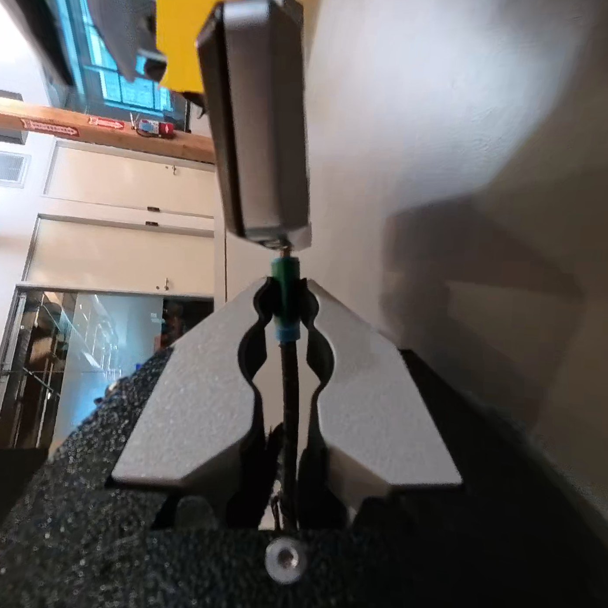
**Question:** Under 1000 cm from the camera, the spot at pixel (179, 96)? (Y/N)
**Answer:** Y

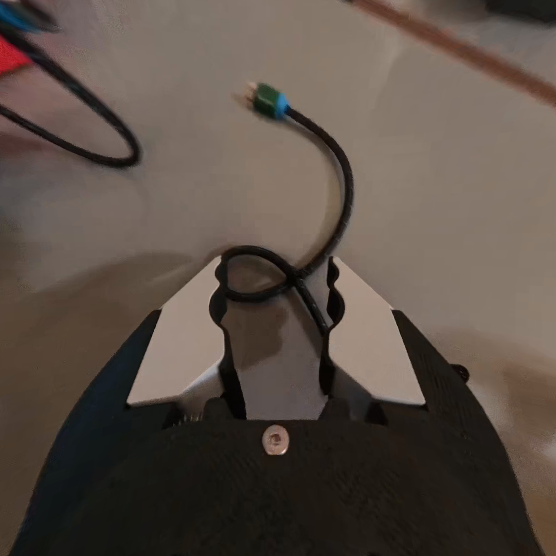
**Question:** Under 9 cm from the camera, the spot at pixel (362, 81)? (Y/N)
**Answer:** N

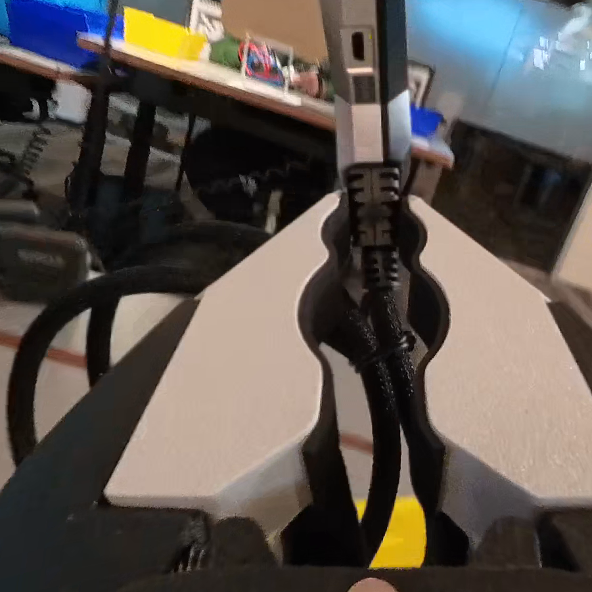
**Question:** Under 100 cm from the camera, the spot at pixel (256, 62)? (Y/N)
**Answer:** N

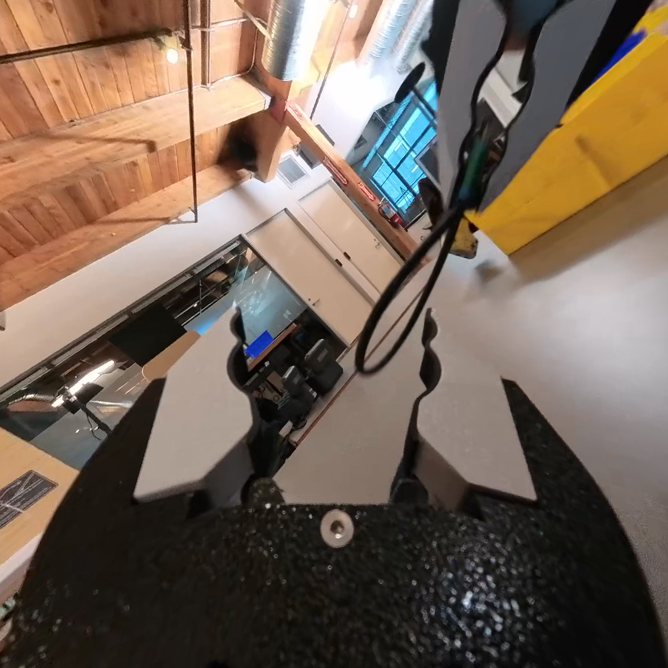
**Question:** Under 300 cm from the camera, the spot at pixel (265, 364)? (Y/N)
**Answer:** Y

